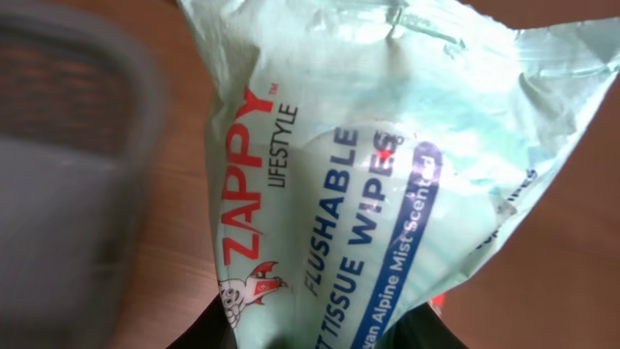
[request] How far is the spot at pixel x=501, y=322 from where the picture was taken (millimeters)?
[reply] About 626 mm
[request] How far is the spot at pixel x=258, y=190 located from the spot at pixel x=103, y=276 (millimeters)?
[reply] About 456 mm
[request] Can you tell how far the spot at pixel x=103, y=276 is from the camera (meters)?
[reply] About 0.412 m
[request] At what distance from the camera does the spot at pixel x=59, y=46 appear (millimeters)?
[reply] About 233 mm
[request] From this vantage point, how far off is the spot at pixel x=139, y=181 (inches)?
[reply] About 18.4 in
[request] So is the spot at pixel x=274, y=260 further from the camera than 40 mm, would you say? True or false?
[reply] True
